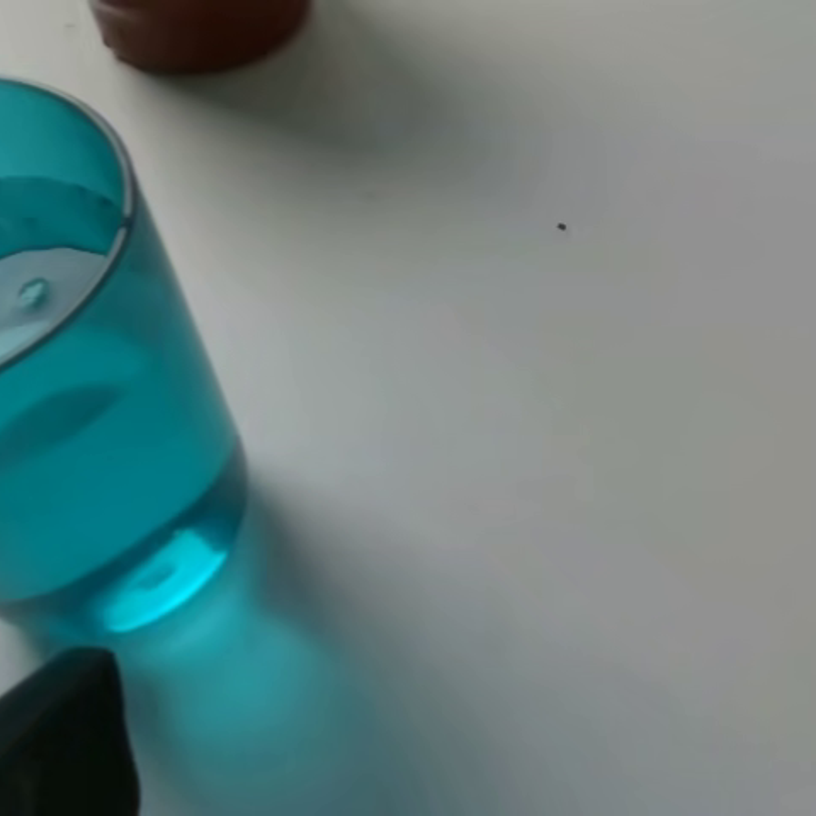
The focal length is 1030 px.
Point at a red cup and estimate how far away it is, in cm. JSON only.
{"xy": [198, 28], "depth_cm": 30.6}
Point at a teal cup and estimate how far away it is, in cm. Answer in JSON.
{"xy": [62, 374], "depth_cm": 15.2}
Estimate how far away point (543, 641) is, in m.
0.222
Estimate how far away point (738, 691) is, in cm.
21.6
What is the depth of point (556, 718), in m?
0.214
